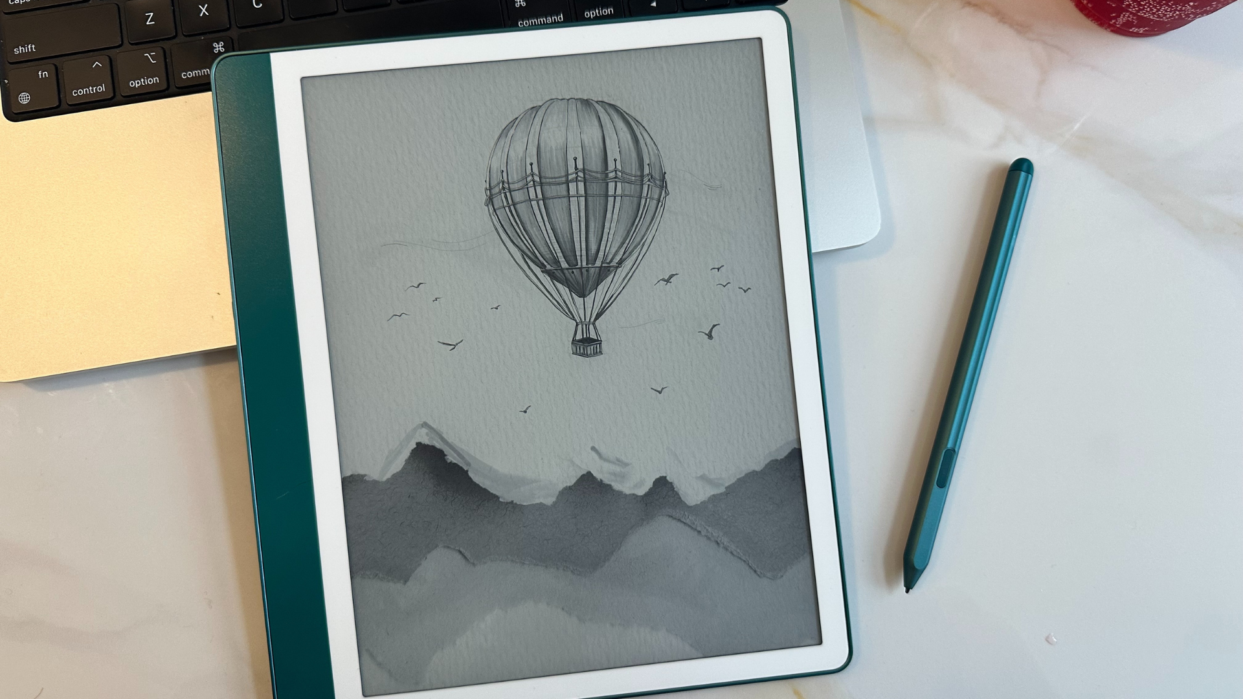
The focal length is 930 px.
Seen from the camera, the e-reader tablet lies at a depth of 31.3cm.
End to end, the teal stylus spans about 16.2cm.
To fit around the teal stylus, the fingers should spread 0.8cm.
The e-reader tablet at (532, 362) lies at a distance from the teal stylus at (966, 375) of about 15.5cm.
The e-reader tablet has a width of 19.3cm.
